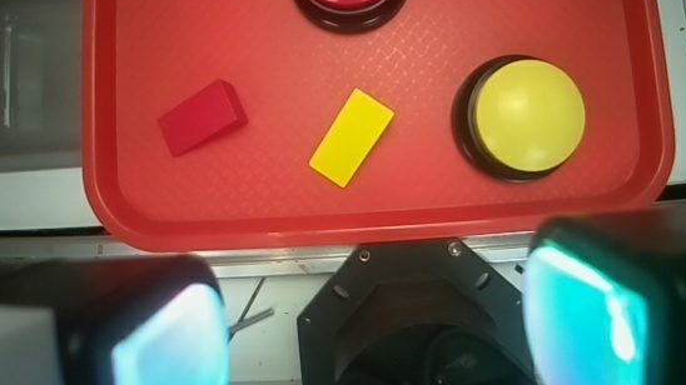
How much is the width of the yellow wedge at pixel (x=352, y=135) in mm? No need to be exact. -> About 31 millimeters
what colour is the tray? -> it's red
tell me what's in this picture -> a red tray holding a red block, a yellow block and two round buttons, one yellow and one red, with blurry gripper fingers at the bottom.
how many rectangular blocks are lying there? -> there are two blocks.
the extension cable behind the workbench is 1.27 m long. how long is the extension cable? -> 1.27 m
